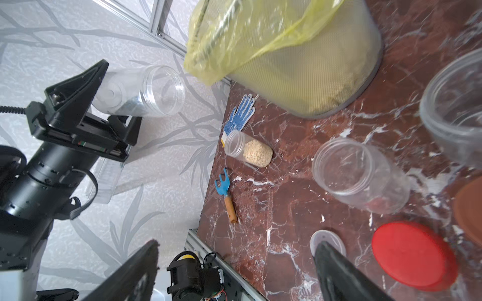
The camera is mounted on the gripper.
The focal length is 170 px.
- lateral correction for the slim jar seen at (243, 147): right
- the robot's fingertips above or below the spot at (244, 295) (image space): above
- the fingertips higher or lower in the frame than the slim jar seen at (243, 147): lower
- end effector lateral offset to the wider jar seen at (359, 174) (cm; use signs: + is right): 13.0
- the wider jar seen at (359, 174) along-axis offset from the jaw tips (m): 0.089
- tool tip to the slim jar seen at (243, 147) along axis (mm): 312
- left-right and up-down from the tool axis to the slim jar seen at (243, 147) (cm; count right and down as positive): 1.7, 8.9
